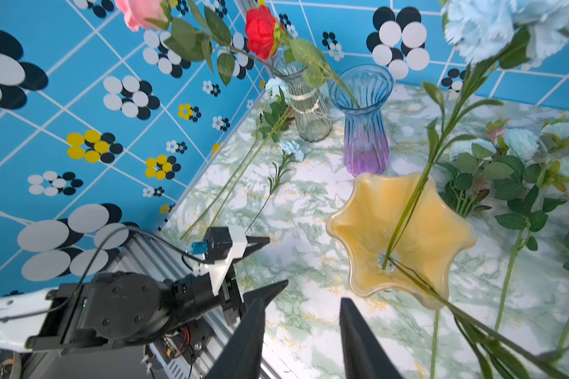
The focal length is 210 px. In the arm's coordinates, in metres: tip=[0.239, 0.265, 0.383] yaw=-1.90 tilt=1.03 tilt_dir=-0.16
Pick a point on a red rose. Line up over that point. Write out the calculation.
Red rose: at (259, 19)
Where the gripper would land: (350, 324)
Gap right in the picture: about -0.081 m
Gap up in the picture: about 0.413 m
Picture right, in the arm's axes = (cos(yaw), sin(yaw)) = (cos(-1.90), sin(-1.90)) = (-0.323, -0.946)
Picture up, in the arm's axes = (-sin(yaw), cos(yaw)) = (0.946, -0.323)
Move = gap right * picture right + gap up * picture up = -0.081 * (-0.323, -0.946) + 0.413 * (0.946, -0.323) = (0.417, -0.057) m
Goal = tip + move = (0.239, 0.265) + (0.417, -0.057) = (0.656, 0.208) m
Distance to move = sqrt(0.417^2 + (-0.057)^2) = 0.421 m
Already lined up (within 0.02 m)? 0.421 >= 0.02, so no
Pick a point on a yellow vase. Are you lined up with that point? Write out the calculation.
Yellow vase: at (439, 234)
Where the gripper would land: (350, 324)
Gap right in the picture: about 0.122 m
Gap up in the picture: about 0.081 m
Picture right, in the arm's axes = (cos(yaw), sin(yaw)) = (cos(-1.90), sin(-1.90)) = (-0.323, -0.946)
Picture up, in the arm's axes = (-sin(yaw), cos(yaw)) = (0.946, -0.323)
Move = gap right * picture right + gap up * picture up = 0.122 * (-0.323, -0.946) + 0.081 * (0.946, -0.323) = (0.037, -0.142) m
Goal = tip + move = (0.239, 0.265) + (0.037, -0.142) = (0.276, 0.123) m
Distance to move = sqrt(0.037^2 + (-0.142)^2) = 0.147 m
Lined up (within 0.02 m)? 0.147 >= 0.02, so no
